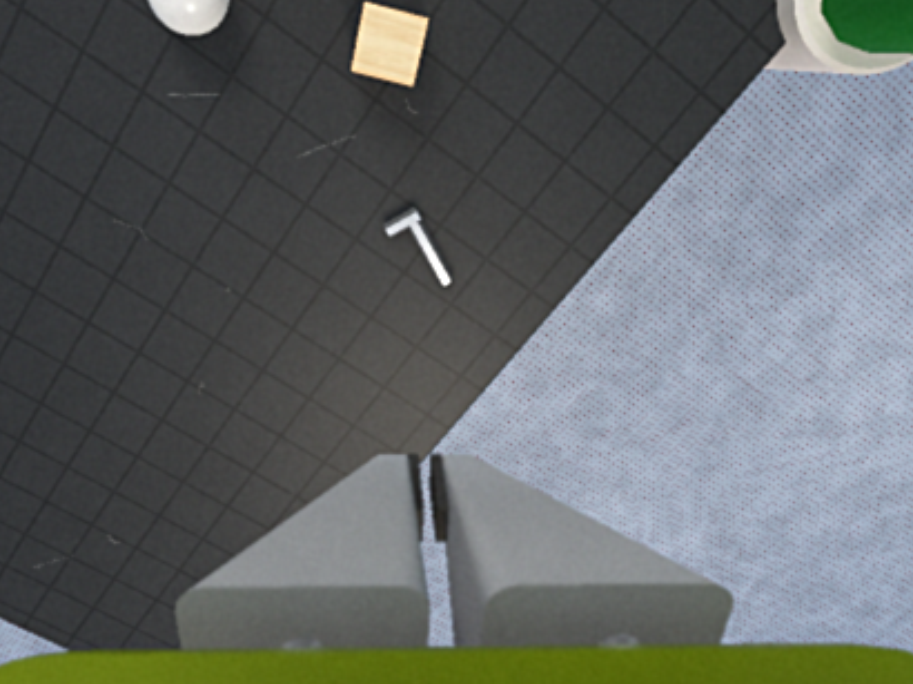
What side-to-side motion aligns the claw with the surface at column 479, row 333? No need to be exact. right: 2in
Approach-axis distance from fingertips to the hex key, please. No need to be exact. ~11in
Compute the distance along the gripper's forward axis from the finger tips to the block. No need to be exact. ~10in
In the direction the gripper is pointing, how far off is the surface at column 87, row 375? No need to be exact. ~11in
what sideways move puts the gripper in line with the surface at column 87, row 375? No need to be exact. left: 8in
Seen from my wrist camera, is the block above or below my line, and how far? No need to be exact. up: 2in
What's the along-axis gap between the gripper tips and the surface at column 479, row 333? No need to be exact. ~11in
